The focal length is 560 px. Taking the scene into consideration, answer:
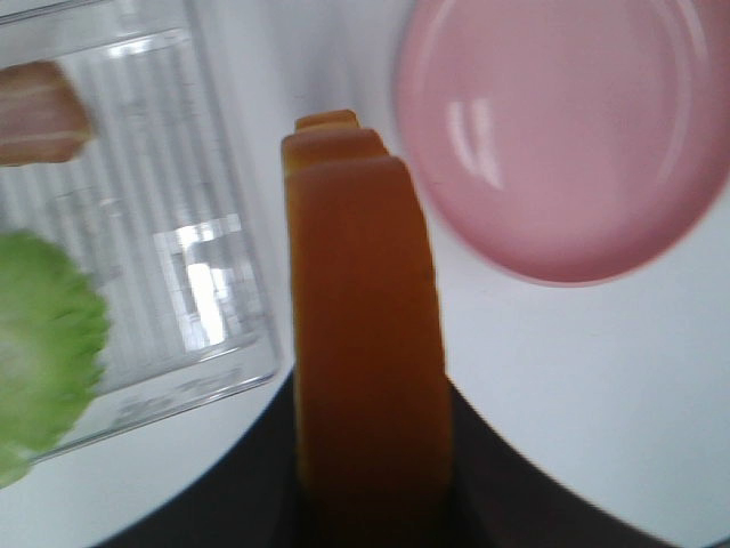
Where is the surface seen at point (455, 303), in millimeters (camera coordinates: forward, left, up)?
(335, -55, -32)

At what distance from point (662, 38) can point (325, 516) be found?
13.87 inches

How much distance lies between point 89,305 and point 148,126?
0.321 feet

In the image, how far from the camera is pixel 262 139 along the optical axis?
1.006 feet

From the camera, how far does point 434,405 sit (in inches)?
2.84

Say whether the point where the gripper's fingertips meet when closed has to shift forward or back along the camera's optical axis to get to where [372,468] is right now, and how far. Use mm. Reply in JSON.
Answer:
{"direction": "back", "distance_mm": 51}

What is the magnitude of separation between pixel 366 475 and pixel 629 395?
346 mm

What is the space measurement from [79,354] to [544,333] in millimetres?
263

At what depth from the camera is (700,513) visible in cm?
38.2

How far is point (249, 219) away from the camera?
0.309 metres

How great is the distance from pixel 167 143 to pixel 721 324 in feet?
1.186

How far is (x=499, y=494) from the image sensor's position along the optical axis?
0.069 m

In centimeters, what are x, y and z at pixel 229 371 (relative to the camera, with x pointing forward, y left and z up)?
(31.5, 7.4, -6.8)

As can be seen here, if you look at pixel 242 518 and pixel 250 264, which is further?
pixel 250 264

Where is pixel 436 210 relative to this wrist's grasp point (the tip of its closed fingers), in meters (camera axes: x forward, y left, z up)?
(0.188, -0.041, 0.053)

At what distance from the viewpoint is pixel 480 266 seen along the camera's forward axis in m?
0.335

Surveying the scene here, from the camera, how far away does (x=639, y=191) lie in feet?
1.123

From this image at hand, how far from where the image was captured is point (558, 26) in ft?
1.054

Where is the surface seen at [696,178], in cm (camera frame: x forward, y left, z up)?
(33.8, -19.8, 4.2)

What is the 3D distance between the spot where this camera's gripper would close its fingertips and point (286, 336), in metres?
0.205

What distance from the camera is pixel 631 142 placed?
338 mm

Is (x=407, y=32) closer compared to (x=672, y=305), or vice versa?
(x=407, y=32)

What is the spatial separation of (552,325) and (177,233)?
228 mm

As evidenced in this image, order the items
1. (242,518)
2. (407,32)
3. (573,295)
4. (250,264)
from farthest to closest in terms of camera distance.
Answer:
1. (573,295)
2. (250,264)
3. (407,32)
4. (242,518)

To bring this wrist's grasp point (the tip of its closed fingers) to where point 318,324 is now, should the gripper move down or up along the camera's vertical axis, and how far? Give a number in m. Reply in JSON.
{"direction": "up", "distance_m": 0.022}

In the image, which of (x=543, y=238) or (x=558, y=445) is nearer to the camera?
(x=543, y=238)

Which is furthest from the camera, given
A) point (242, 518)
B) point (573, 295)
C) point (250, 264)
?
point (573, 295)
